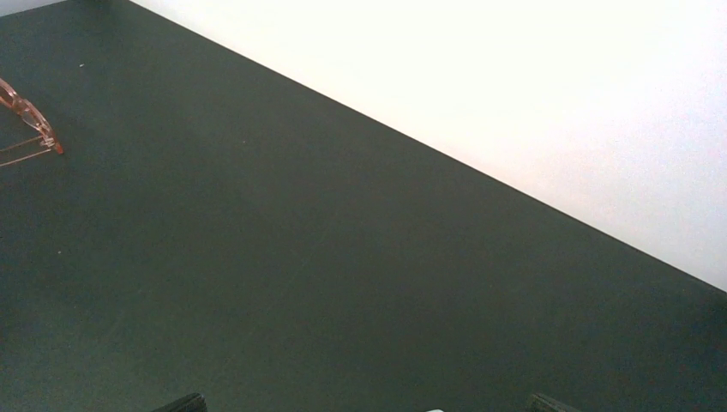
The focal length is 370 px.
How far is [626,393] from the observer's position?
36.0 cm

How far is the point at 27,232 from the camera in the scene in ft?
1.16

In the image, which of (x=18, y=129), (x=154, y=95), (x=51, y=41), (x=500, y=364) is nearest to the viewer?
(x=500, y=364)

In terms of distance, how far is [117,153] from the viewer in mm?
439

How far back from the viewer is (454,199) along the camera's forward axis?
49.2 cm

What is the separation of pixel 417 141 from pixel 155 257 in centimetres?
38.0

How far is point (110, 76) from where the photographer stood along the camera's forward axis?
20.75 inches

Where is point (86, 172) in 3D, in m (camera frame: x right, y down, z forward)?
(-0.306, -0.038, 0.412)

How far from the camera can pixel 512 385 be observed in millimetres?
345

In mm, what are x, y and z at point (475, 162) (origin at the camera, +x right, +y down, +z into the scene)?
(169, -65, 541)

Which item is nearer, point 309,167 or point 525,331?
point 525,331

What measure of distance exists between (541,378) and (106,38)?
76.2cm

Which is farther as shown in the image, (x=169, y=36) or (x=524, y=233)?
(x=169, y=36)

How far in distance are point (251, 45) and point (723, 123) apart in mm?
625

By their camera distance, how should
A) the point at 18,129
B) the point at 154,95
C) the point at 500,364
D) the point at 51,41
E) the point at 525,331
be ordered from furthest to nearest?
the point at 51,41 > the point at 154,95 > the point at 18,129 > the point at 525,331 > the point at 500,364

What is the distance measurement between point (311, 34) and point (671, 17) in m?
0.42

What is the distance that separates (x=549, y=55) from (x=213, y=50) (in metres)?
0.51

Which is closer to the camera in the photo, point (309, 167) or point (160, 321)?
point (160, 321)

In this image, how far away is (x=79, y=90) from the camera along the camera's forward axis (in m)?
0.50

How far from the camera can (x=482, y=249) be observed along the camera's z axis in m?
0.45

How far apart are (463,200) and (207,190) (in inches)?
12.62

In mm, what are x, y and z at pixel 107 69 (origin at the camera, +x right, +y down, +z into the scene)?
(-367, -200, 536)

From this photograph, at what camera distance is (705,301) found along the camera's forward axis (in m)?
0.46
